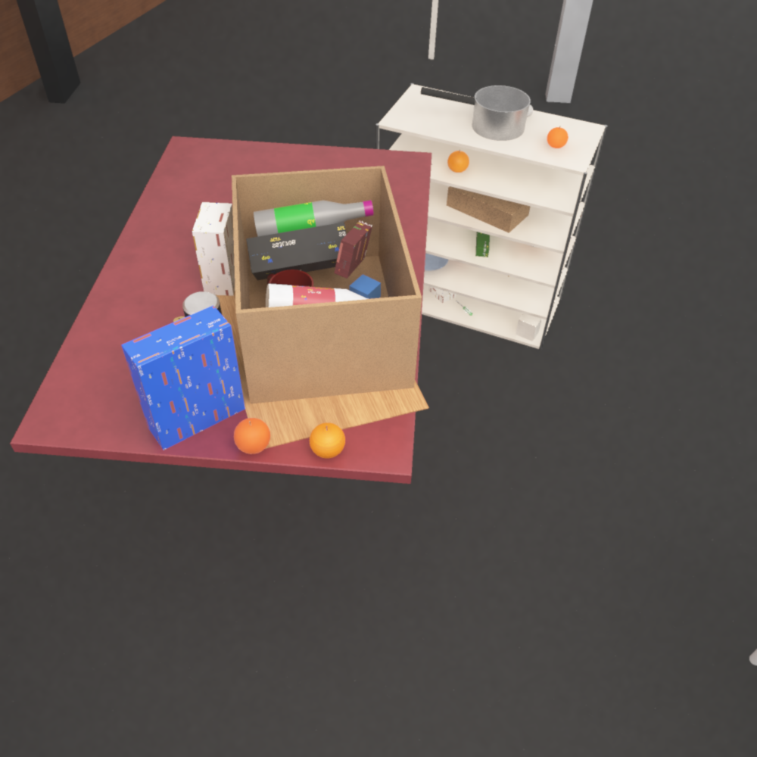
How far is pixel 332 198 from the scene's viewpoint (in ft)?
4.953

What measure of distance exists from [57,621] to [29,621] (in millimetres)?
72

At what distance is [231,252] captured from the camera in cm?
149.9

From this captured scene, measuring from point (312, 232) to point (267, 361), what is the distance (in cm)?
30.4

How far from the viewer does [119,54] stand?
4270 millimetres

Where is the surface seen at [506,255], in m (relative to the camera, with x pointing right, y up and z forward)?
(0.449, 0.430, 2.603)

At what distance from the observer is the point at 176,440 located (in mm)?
1273

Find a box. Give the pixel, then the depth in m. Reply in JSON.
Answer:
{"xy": [186, 375], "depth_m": 1.192}

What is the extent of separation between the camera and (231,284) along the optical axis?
151.5 centimetres

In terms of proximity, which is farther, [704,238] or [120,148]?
[120,148]

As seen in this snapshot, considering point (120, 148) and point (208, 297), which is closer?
point (208, 297)

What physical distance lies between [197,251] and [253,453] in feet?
1.488

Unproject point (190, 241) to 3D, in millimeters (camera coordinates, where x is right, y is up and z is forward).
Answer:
(-421, 307, 1664)

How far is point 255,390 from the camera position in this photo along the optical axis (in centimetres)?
131.7

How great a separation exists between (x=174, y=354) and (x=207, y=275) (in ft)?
1.290

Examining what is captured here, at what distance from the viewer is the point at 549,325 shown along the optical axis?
278.9 centimetres

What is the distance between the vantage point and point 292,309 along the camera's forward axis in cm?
119.0

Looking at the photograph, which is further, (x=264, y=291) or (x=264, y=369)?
(x=264, y=291)
